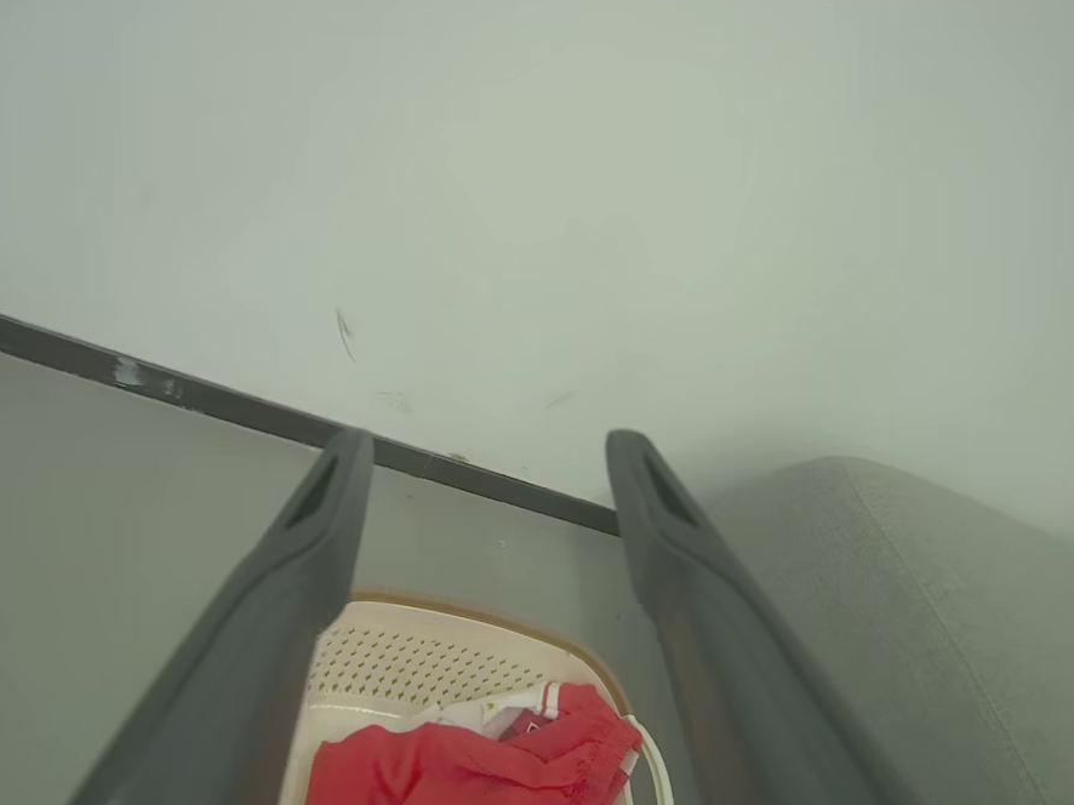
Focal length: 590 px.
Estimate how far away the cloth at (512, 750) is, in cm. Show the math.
Real size ≈ 23.6 cm
Opposite edges: (319, 750), (635, 750)
Apparent size = 635 - 319 = 316 px
Distance = focal length × real size / apparent size = 590 × 23.6 / 316 = 44.1 cm
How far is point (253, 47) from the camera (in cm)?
43.9
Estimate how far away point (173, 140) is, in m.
0.478
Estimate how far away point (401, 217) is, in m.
0.531
